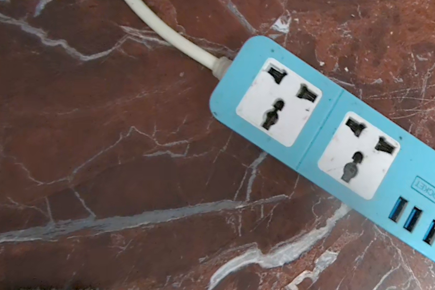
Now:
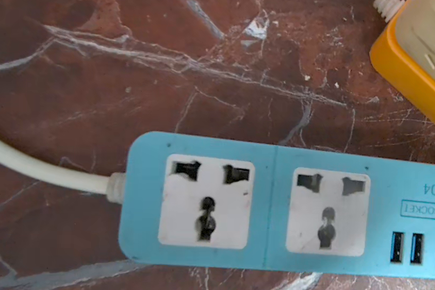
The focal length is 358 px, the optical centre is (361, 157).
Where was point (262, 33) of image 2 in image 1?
[285, 28]
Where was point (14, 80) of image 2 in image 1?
[98, 68]
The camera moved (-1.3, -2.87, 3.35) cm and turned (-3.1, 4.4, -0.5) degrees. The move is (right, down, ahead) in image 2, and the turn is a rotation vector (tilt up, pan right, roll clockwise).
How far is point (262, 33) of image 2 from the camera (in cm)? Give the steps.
Same point in image 1: (285, 28)
Lens distortion: small, but non-square pixels can throw off triangulation
Depth ≈ 17.9 cm
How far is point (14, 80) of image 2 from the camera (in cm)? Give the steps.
Same point in image 1: (98, 68)
Lens distortion: small, but non-square pixels can throw off triangulation
Depth ≈ 15.8 cm
